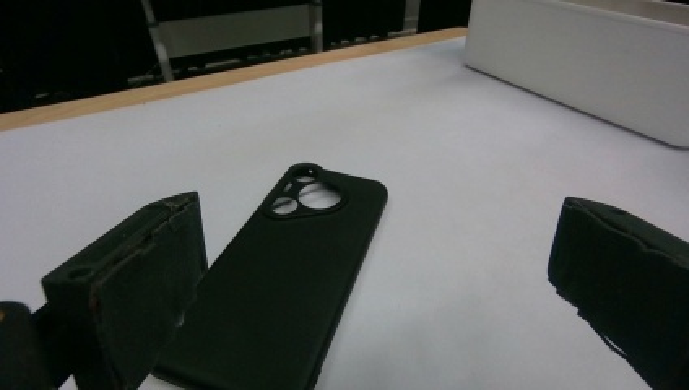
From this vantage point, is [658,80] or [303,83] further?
[303,83]

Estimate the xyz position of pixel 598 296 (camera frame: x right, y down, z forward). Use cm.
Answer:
(5.4, 2.2, 7.5)

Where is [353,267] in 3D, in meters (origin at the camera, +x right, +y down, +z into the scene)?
(0.005, 0.040, 0.196)

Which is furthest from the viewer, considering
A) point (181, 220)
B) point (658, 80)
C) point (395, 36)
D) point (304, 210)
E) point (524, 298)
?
point (395, 36)

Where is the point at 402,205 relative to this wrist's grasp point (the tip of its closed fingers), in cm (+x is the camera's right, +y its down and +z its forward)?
(3.1, 0.0, 13.7)

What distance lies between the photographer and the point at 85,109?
0.395 m

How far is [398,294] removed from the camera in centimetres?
19.3

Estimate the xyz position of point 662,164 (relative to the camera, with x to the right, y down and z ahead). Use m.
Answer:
(0.270, -0.026, 0.297)

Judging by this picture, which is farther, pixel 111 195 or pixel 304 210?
pixel 111 195

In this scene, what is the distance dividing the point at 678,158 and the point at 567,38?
0.148 metres

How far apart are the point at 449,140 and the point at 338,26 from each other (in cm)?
228.4

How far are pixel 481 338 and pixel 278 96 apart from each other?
1.021 feet

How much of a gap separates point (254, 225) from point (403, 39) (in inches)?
19.97

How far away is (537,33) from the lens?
14.52 inches

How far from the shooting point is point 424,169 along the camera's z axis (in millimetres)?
284

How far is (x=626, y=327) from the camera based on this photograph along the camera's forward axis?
69 millimetres

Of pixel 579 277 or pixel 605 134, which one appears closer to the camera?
pixel 579 277

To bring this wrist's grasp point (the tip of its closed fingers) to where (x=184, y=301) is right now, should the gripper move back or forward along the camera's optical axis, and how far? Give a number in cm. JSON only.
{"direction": "back", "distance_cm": 3.6}

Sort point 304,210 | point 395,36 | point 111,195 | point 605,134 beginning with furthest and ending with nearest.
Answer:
point 395,36 > point 605,134 > point 111,195 > point 304,210

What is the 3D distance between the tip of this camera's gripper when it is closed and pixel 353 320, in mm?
88

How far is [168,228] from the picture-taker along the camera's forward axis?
0.235 feet

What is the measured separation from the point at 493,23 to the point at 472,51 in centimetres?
4.3

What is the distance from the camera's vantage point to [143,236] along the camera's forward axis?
0.066 m

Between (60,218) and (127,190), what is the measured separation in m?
0.043

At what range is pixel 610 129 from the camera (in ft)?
1.125

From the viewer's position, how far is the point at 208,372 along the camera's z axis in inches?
5.86

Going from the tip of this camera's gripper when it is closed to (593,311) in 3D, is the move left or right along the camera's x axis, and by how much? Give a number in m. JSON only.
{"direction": "right", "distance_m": 0.045}
